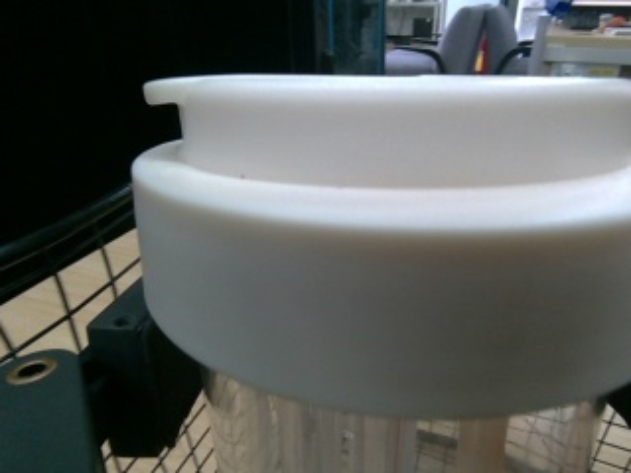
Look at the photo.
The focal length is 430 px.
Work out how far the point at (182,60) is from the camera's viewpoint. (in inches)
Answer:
48.9 in
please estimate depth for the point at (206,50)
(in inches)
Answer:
49.0 in
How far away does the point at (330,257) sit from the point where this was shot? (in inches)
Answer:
1.8 in
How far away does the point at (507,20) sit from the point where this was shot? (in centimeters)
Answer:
304.2 cm
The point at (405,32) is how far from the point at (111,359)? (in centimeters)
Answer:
524.8 cm
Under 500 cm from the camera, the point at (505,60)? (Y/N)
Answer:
Y
